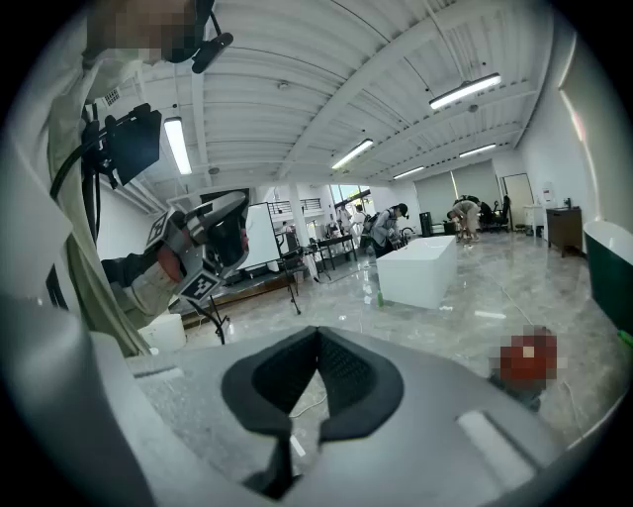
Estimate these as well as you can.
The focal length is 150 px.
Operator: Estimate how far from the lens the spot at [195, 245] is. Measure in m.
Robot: 0.192
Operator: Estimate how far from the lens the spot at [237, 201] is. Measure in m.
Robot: 0.217
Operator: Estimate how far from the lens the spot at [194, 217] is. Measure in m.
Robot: 0.192
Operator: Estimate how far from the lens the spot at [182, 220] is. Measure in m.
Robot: 0.186
